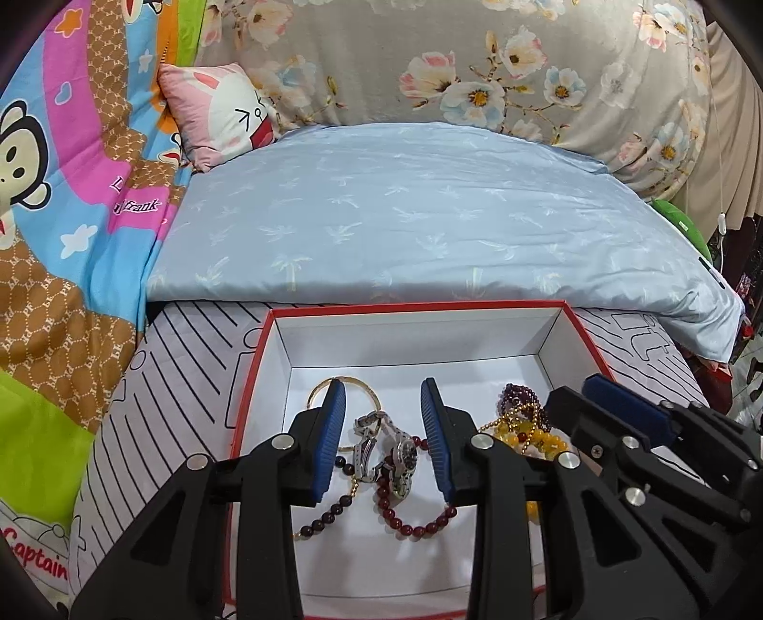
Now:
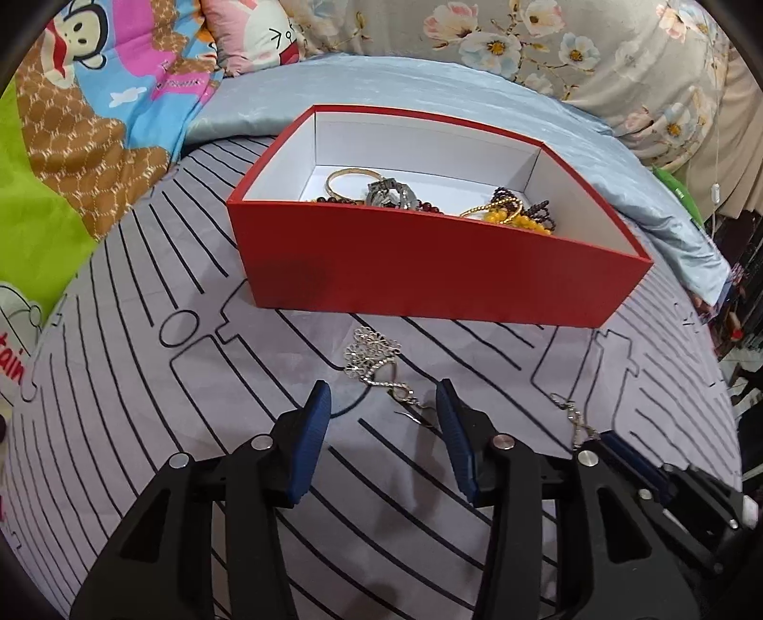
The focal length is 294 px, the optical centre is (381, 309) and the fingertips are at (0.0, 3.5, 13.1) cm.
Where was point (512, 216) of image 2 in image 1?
[529, 435]
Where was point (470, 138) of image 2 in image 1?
[473, 320]
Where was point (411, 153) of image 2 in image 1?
[403, 346]
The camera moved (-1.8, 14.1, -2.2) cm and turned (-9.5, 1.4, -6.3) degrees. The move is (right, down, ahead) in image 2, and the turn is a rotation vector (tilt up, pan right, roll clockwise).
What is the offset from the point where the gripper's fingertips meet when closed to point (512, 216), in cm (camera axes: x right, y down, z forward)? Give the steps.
Same point in image 1: (529, 435)
Lens distortion: too large to triangulate
Depth ≈ 21.2 cm
Right of the camera ≈ 10.6 cm
Down from the camera ≈ -7.5 cm
From the fingertips = (right, down, depth) - fingertips = (10.6, -7.5, 21.2) - (0.0, 3.5, 13.1) = (10.6, -11.0, 8.1) cm
Is that point where the fingertips would close? no
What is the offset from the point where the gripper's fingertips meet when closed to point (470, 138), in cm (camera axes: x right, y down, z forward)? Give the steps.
Same point in image 1: (473, 320)
Lens distortion: too large to triangulate
Depth ≈ 23.4 cm
Right of the camera ≈ 8.4 cm
Down from the camera ≈ -16.2 cm
From the fingertips = (right, down, depth) - fingertips = (8.4, -16.2, 23.4) - (0.0, 3.5, 13.1) = (8.4, -19.7, 10.3) cm
Is that point where the fingertips would close? no
